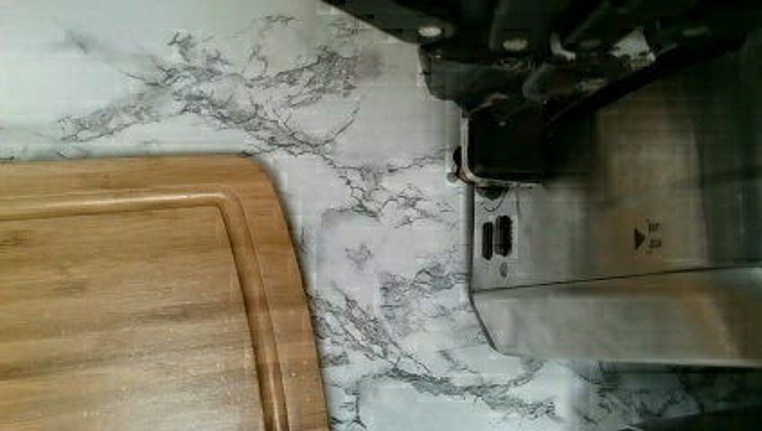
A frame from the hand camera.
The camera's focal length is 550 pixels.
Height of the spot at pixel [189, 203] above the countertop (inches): 0.7
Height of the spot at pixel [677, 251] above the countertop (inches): 6.0
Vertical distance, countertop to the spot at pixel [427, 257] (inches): 0.0
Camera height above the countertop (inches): 10.6
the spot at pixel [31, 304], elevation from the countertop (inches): 0.8
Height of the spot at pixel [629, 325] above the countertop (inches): 5.0
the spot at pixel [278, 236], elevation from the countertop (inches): 0.7
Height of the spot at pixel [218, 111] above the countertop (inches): 0.0
